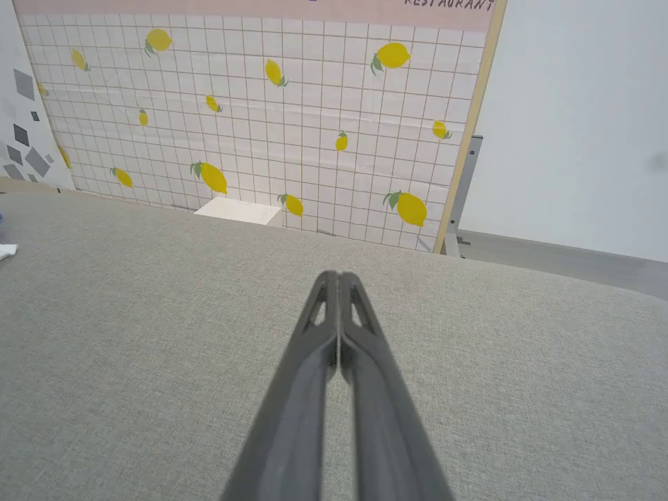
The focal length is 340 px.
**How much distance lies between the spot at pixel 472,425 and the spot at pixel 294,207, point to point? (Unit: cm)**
The segment joining the spot at pixel 472,425 and the spot at pixel 294,207 has a length of 83.4 cm.

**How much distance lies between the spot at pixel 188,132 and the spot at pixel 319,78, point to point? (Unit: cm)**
The segment joining the spot at pixel 188,132 and the spot at pixel 319,78 has a length of 41.6 cm.

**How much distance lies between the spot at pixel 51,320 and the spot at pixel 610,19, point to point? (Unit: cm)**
The segment joining the spot at pixel 51,320 and the spot at pixel 610,19 has a length of 117.4 cm.

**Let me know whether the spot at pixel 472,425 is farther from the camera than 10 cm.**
Yes.

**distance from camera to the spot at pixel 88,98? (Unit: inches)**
Along the camera's viewing axis, the spot at pixel 88,98 is 38.7 in out.

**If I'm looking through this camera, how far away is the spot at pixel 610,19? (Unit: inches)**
The z-distance from the camera to the spot at pixel 610,19 is 30.3 in.

